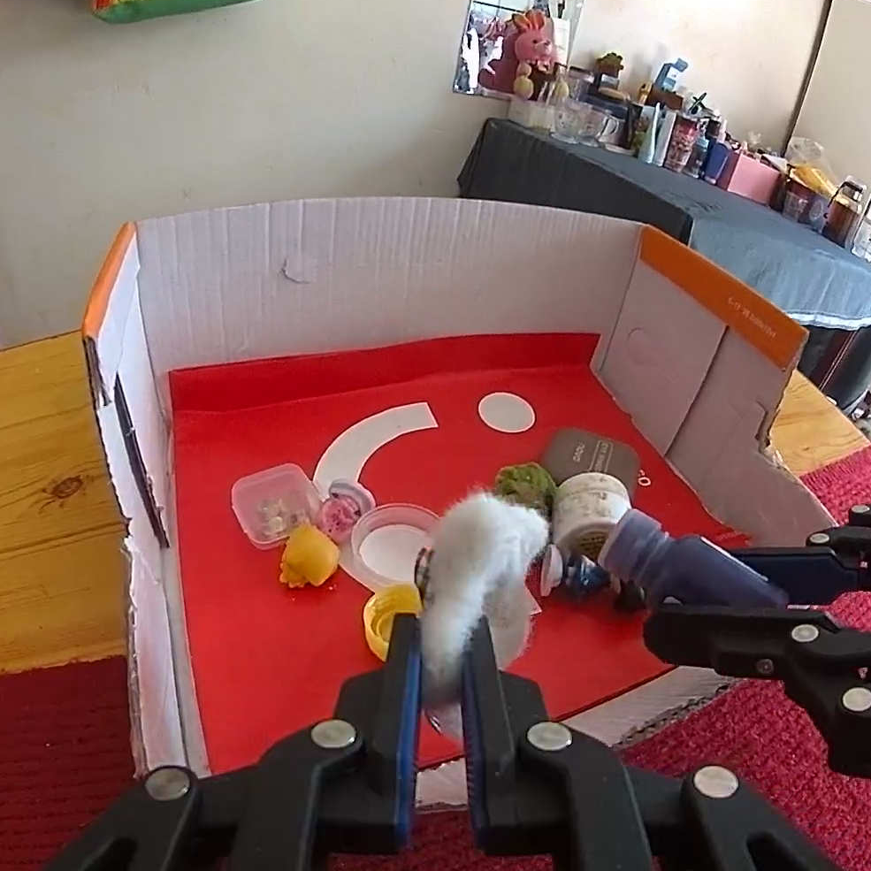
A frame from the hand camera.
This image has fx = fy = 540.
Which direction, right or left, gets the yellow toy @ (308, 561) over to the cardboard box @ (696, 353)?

right

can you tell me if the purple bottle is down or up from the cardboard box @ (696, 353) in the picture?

down

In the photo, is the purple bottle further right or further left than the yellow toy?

right

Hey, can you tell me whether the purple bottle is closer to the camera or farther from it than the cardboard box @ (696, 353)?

closer

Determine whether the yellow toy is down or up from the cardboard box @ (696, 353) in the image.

down

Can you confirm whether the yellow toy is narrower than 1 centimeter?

nope

